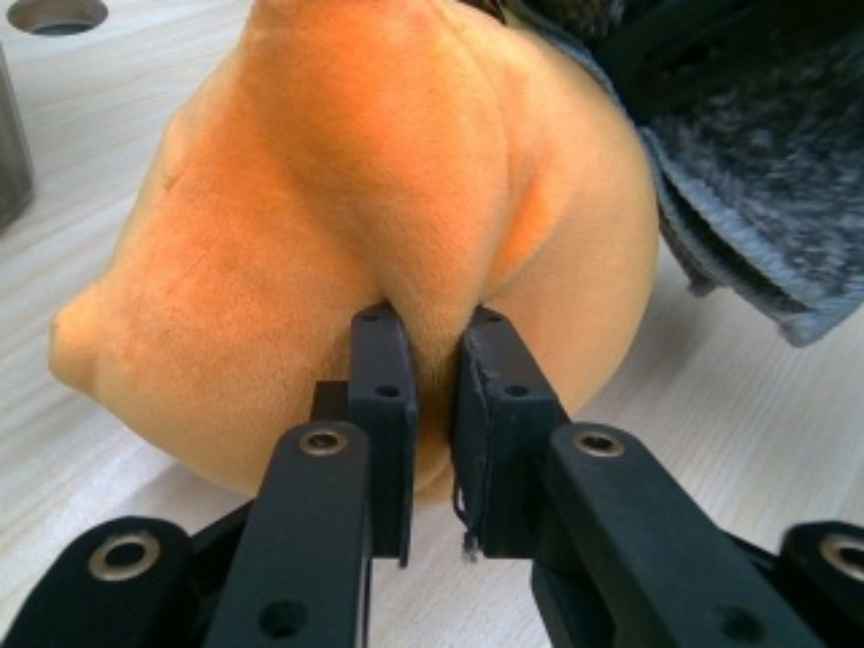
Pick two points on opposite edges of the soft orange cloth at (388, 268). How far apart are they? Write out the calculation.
Real size ~ 11.0 cm
Opposite edges: (166, 135), (595, 392)
Size in the image = sqrt((595 - 166)**2 + (392 - 135)**2) = 500 px
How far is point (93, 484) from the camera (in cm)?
16.5
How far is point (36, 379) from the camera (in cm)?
18.2
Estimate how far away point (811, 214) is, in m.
0.135
